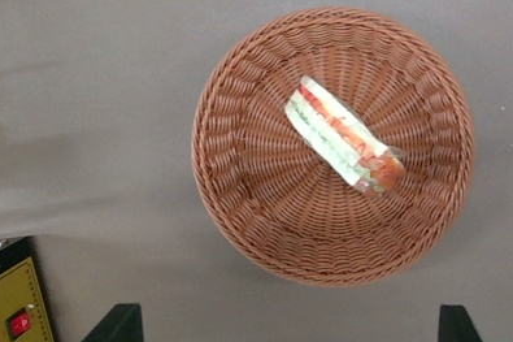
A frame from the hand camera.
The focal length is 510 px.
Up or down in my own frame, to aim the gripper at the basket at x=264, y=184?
down
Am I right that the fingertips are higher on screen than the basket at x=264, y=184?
no
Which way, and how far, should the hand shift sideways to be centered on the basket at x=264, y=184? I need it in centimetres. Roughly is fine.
6 cm to the left
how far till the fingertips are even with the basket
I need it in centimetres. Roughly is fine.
41 cm
